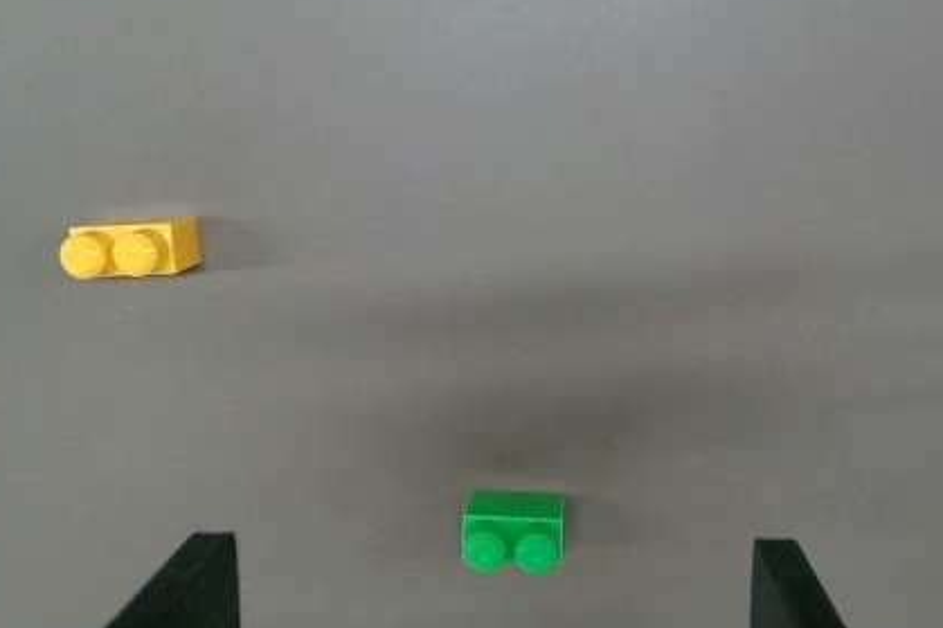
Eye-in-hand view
Prompt: How much lateral travel brings the tool tip in line with the yellow block? I need it in cm.
Response: 25.0 cm left

Prompt: What forward advance puts the fingertips level with the green two-stud brick? I need it in cm.
Response: about 36.0 cm

Prompt: Would the gripper still be short of the yellow block after advancing 20 cm in the direction it points? Answer yes or no.
Response: yes

Prompt: Point the gripper at the yellow block: going by the camera picture, up or down?
Response: up

